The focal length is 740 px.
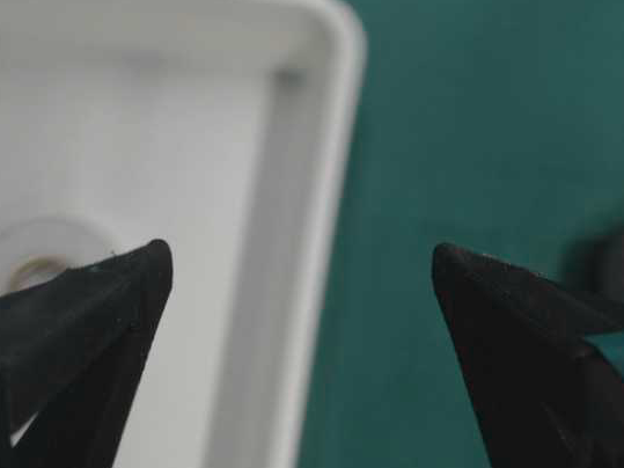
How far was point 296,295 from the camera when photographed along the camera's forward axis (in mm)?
338

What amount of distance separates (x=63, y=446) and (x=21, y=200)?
0.26 meters

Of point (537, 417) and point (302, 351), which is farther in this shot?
point (302, 351)

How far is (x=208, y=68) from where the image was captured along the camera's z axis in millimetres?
380

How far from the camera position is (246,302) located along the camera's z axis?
14.00 inches

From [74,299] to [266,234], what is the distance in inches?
9.57

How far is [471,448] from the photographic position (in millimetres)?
345

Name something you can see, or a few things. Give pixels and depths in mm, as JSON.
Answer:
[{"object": "white roll", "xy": [35, 261], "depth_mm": 338}]

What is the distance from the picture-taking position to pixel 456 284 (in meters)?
0.15

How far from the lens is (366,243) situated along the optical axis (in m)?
0.36

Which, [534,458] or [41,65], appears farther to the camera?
[41,65]

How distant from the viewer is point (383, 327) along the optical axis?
1.167ft

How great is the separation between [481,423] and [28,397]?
0.08 meters

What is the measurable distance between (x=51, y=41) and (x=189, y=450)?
0.22 metres

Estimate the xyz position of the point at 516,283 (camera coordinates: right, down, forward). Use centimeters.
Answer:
(3.6, 0.9, 12.9)

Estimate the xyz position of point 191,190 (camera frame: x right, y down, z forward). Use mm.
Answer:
(-60, -22, 367)

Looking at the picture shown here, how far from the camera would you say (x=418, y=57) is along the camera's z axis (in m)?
0.38

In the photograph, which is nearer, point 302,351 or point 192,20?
point 302,351
